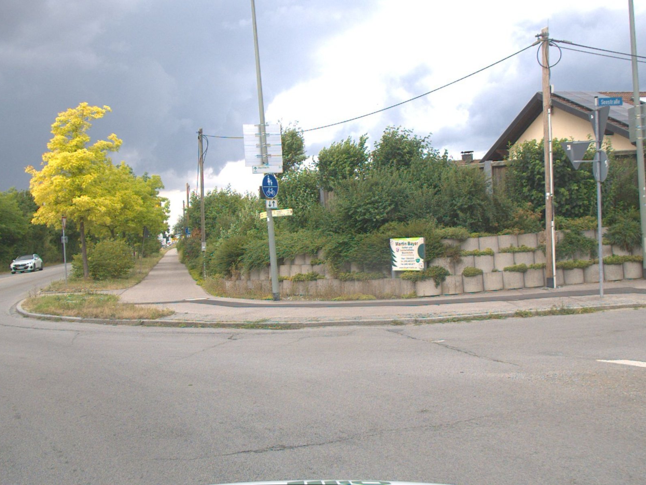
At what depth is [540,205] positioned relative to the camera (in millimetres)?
16211

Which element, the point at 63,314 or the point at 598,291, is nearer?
the point at 598,291

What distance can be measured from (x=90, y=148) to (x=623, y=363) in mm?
26205

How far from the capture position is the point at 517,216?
15.4 metres

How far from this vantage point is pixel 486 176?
15.4m

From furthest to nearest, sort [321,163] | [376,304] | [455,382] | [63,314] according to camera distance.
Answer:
1. [321,163]
2. [63,314]
3. [376,304]
4. [455,382]

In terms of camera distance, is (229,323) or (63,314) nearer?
(229,323)

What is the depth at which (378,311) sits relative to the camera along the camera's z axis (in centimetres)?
1252

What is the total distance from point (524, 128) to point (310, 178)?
20445 millimetres

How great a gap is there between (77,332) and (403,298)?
678cm

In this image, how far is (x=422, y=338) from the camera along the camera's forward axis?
9751 millimetres

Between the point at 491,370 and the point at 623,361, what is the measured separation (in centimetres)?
147

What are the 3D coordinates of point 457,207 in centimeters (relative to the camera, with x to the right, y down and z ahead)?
(320, -80, 1562)

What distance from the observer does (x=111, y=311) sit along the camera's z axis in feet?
49.3

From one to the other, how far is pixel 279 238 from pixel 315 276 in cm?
228

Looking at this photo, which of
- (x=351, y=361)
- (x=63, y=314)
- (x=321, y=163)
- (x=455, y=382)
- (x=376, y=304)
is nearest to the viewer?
(x=455, y=382)

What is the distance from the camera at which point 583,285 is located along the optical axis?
563 inches

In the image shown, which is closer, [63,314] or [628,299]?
[628,299]

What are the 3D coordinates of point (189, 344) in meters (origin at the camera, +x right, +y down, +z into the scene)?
(-2.12, 1.55, 10.33)

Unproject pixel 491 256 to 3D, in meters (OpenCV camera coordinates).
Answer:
(3.87, 0.30, 15.06)

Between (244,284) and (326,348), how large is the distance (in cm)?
1056

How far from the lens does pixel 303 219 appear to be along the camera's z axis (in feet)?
69.4

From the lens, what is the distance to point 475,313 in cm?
1183
